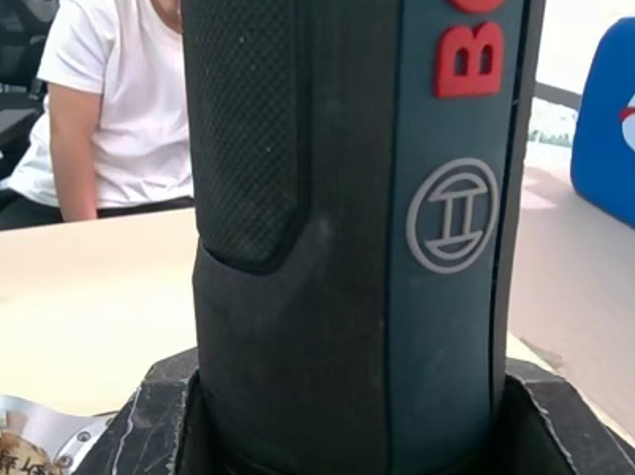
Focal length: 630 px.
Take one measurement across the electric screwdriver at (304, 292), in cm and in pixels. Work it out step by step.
Real size ≈ 3.4 cm
Endpoints: (195, 292), (507, 292)
Size in the image = 507 − 195 = 312 px
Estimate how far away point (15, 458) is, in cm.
22.1
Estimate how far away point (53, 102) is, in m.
1.097
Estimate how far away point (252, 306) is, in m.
0.064
